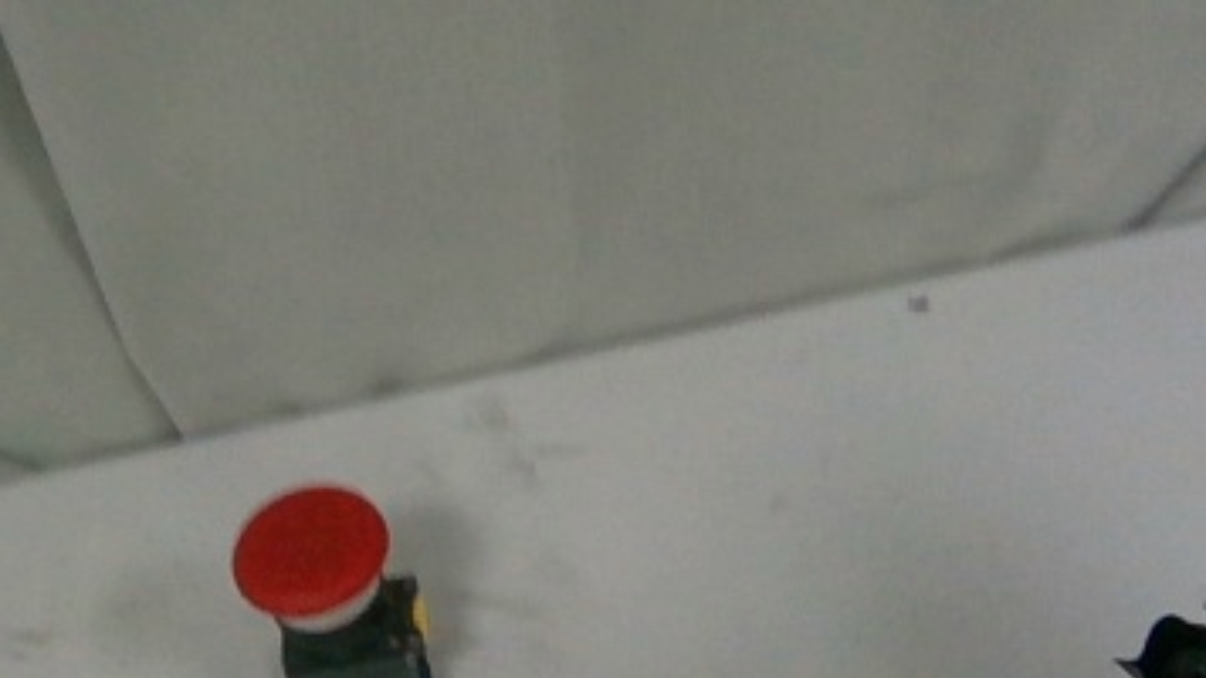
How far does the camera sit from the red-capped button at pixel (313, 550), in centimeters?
Around 32.0 centimeters.
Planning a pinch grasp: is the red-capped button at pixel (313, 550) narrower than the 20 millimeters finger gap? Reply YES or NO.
NO.
